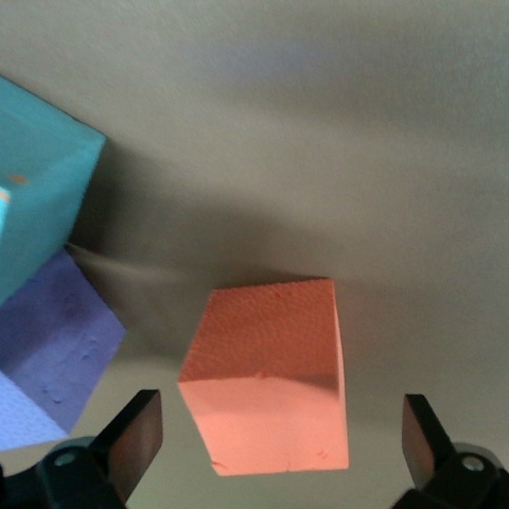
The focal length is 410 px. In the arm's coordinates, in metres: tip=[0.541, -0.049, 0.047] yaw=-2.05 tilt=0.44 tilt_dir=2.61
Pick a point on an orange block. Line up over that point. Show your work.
Orange block: at (261, 387)
Where the gripper would land: (282, 414)
Error right in the picture: about -0.007 m
Error up in the picture: about 0.019 m
Picture right, in the arm's axes = (cos(yaw), sin(yaw)) = (cos(-2.05), sin(-2.05)) = (-0.461, -0.887)
Picture up, in the arm's axes = (-sin(yaw), cos(yaw)) = (0.887, -0.461)
Move = error right * picture right + error up * picture up = -0.007 * (-0.461, -0.887) + 0.019 * (0.887, -0.461) = (0.020, -0.003) m
Target = tip + move = (0.541, -0.049) + (0.020, -0.003) = (0.561, -0.052) m
Length of the move = sqrt(0.020^2 + (-0.003)^2) = 0.02022 m
Already lined up (within 0.02 m)? 0.02022 >= 0.02, so no
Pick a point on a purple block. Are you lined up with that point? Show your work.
Purple block: at (49, 341)
Where the gripper would land: (282, 414)
Error right in the picture: about -0.097 m
Error up in the picture: about 0.023 m
Picture right, in the arm's axes = (cos(yaw), sin(yaw)) = (cos(-2.05), sin(-2.05)) = (-0.461, -0.887)
Picture up, in the arm's axes = (-sin(yaw), cos(yaw)) = (0.887, -0.461)
Move = error right * picture right + error up * picture up = -0.097 * (-0.461, -0.887) + 0.023 * (0.887, -0.461) = (0.065, 0.075) m
Target = tip + move = (0.541, -0.049) + (0.065, 0.075) = (0.606, 0.026) m
Length of the move = sqrt(0.065^2 + 0.075^2) = 0.099 m
Lined up (within 0.02 m)? 0.099 >= 0.02, so no
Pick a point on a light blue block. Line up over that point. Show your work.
Light blue block: at (31, 154)
Where the gripper would land: (282, 414)
Error right in the picture: about -0.075 m
Error up in the picture: about 0.102 m
Picture right, in the arm's axes = (cos(yaw), sin(yaw)) = (cos(-2.05), sin(-2.05)) = (-0.461, -0.887)
Picture up, in the arm's axes = (-sin(yaw), cos(yaw)) = (0.887, -0.461)
Move = error right * picture right + error up * picture up = -0.075 * (-0.461, -0.887) + 0.102 * (0.887, -0.461) = (0.125, 0.020) m
Target = tip + move = (0.541, -0.049) + (0.125, 0.020) = (0.666, -0.029) m
Length of the move = sqrt(0.125^2 + 0.020^2) = 0.127 m
Already lined up (within 0.02 m)? 0.127 >= 0.02, so no
